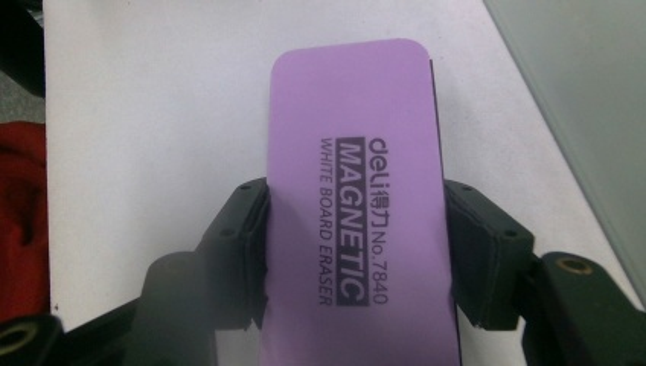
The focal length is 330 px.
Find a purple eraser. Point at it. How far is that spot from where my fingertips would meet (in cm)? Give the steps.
Where the fingertips would meet: at (348, 202), depth ≈ 11.2 cm
Purple eraser: at (360, 311), depth ≈ 7.3 cm
Forward = object depth - fingertip depth = 7.3 - 11.2 = -3.9 cm
Right of the fingertips ≈ -0.1 cm
Down from the fingertips ≈ 2.2 cm
Distance = √(forward² + right² + down²) = √((-3.9)² + (-0.1)² + 2.2²) = 4.5 cm
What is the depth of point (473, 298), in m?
0.072
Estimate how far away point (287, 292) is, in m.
0.077
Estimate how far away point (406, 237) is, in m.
0.075
